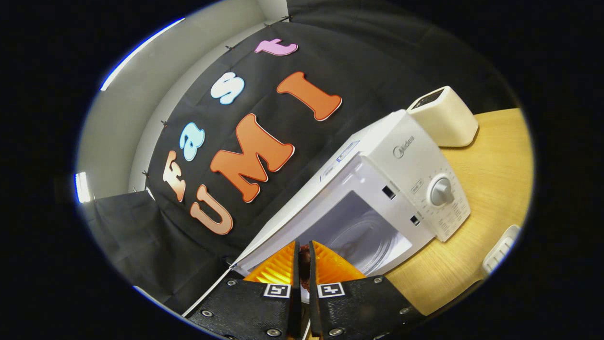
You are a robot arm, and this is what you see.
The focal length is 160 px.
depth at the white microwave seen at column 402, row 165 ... 0.137 m
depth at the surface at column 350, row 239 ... 0.352 m
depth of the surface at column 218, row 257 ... 0.876 m
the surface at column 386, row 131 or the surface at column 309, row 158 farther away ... the surface at column 309, row 158
